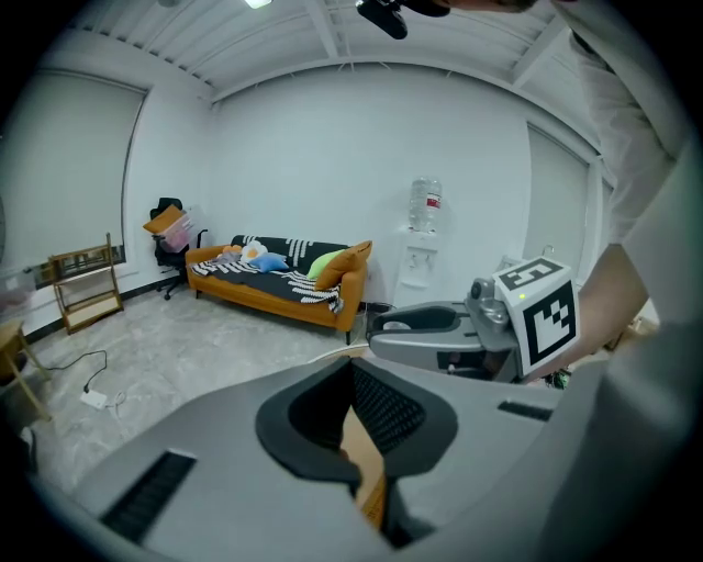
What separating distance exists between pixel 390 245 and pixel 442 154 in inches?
42.55

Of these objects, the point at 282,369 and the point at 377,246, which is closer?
the point at 282,369

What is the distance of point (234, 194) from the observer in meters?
1.756

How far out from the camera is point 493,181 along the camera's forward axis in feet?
4.090

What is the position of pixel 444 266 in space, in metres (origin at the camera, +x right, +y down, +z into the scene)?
(0.941, -0.125, 1.546)

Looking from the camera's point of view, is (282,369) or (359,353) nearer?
(359,353)

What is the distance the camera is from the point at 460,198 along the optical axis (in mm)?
1365

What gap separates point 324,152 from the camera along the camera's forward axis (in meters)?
1.474

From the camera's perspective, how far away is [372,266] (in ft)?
5.532

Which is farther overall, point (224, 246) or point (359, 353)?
point (224, 246)

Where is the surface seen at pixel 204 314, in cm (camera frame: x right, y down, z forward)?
(-137.6, 34.0, 124.5)

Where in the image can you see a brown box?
(365, 467)

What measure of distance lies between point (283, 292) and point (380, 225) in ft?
3.557

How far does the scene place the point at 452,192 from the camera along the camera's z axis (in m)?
1.370

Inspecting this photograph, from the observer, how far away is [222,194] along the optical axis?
178.4cm

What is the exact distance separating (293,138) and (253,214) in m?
1.007

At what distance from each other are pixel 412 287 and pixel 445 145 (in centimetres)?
147.0

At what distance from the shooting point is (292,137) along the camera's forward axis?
147.4cm
